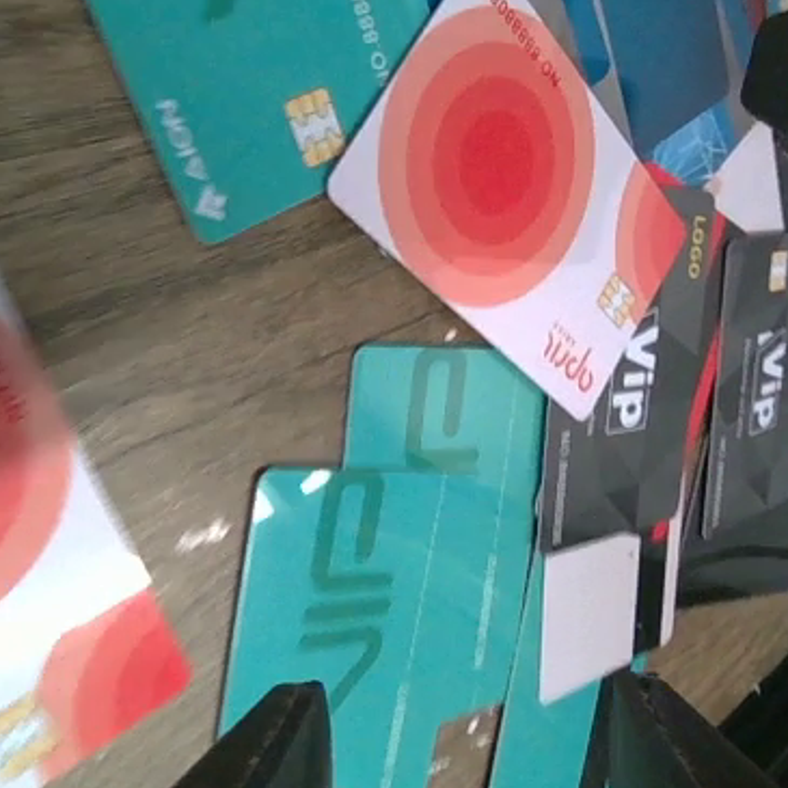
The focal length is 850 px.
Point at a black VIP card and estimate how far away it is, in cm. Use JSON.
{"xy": [771, 268], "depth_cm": 23.9}
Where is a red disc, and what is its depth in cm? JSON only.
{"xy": [488, 156], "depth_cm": 16.0}
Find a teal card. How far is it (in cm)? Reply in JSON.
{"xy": [257, 20], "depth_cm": 12.7}
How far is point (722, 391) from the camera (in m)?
0.236
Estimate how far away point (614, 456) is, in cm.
20.9
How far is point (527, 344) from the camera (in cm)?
18.0
